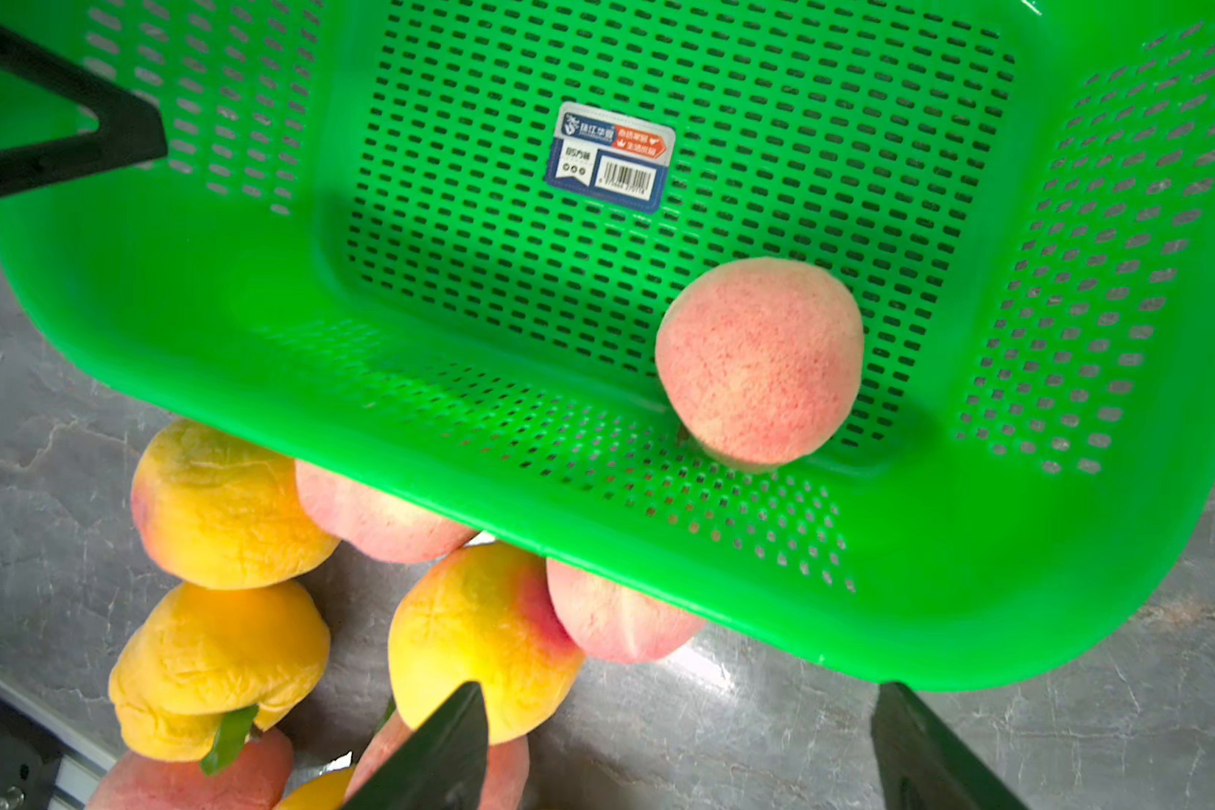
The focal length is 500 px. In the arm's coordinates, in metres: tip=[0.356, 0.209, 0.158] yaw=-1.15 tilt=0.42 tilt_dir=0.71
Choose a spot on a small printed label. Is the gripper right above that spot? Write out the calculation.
Small printed label: pixel (610, 157)
Going straight down, the gripper lands at: (696, 613)
Offset right in the picture: about -0.048 m
Offset up in the picture: about 0.157 m
Picture right, in the arm's axes = (cos(yaw), sin(yaw)) = (cos(-1.15), sin(-1.15)) = (0.408, -0.913)
Picture up, in the arm's axes = (-sin(yaw), cos(yaw)) = (0.913, 0.408)
Move = offset right * picture right + offset up * picture up = -0.048 * (0.408, -0.913) + 0.157 * (0.913, 0.408) = (0.124, 0.108) m
Goal = tip + move = (0.356, 0.209) + (0.124, 0.108) = (0.480, 0.317) m
Length of the move = sqrt(0.124^2 + 0.108^2) = 0.164 m
Lined up (within 0.02 m)? 0.164 >= 0.02, so no
